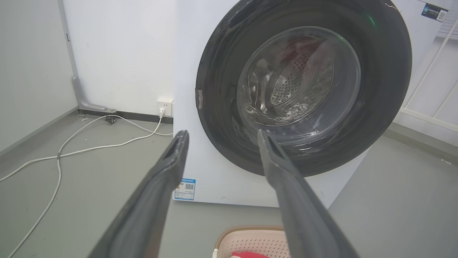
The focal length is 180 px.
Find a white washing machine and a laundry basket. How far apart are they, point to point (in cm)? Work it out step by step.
White washing machine: at (295, 66), depth: about 44.4 cm
Laundry basket: at (259, 239), depth: about 48.5 cm
Offset across the image: about 47.7 cm
Depth offset = 48.5 - 44.4 = 4.1 cm
Distance = sqrt(offset across the image^2 + depth offset^2) = sqrt(47.7^2 + 4.1^2) = 47.9 cm
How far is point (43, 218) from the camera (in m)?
0.55
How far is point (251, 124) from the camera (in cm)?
50.4
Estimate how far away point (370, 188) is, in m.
0.89
